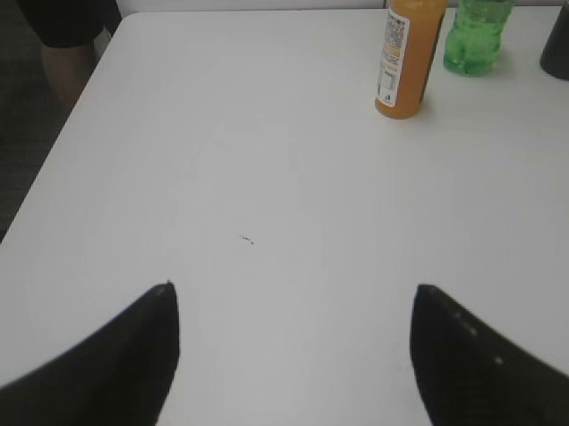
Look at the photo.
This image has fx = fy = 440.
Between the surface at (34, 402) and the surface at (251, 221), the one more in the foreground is the surface at (34, 402).
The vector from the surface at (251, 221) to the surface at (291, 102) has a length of 6.5 inches.
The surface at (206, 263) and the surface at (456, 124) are 11.0 inches apart.
